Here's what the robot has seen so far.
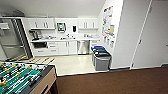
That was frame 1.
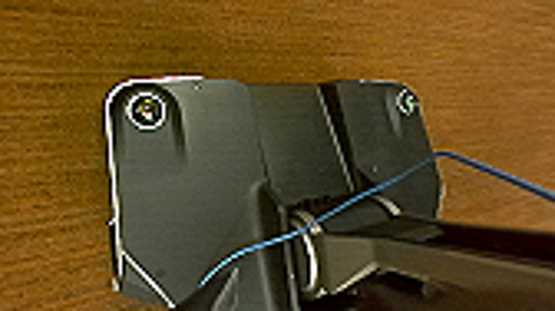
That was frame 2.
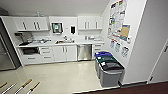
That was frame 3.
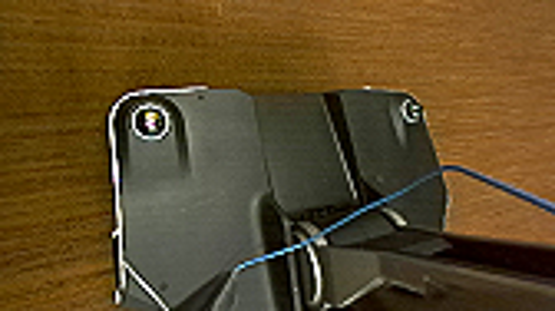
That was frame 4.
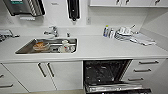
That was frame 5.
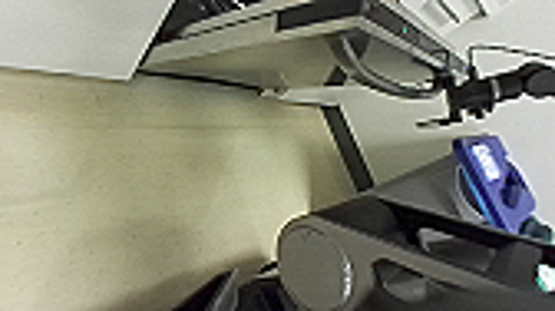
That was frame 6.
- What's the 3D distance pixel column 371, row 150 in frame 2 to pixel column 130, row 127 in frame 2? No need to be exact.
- 44cm
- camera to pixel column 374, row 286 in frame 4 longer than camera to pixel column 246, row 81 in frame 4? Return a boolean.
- False
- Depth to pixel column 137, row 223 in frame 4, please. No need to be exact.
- 42cm
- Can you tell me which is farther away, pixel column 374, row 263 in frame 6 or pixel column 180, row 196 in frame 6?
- Pixel column 180, row 196 in frame 6
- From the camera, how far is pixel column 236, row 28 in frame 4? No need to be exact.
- 83cm
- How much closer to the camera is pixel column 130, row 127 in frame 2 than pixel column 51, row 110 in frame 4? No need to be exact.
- 21cm
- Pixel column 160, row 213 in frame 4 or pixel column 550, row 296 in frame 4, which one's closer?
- Pixel column 550, row 296 in frame 4
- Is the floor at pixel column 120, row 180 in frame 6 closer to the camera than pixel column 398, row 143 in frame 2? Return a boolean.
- False
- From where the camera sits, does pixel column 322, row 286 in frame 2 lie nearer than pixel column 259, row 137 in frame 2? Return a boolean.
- True
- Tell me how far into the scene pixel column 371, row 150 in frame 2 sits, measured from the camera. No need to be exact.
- 61cm
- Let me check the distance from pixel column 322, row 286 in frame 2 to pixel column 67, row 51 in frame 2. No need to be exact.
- 72cm
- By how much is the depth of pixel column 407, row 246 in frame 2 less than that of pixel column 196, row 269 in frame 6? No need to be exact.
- 56cm
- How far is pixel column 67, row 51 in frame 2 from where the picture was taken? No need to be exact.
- 67cm
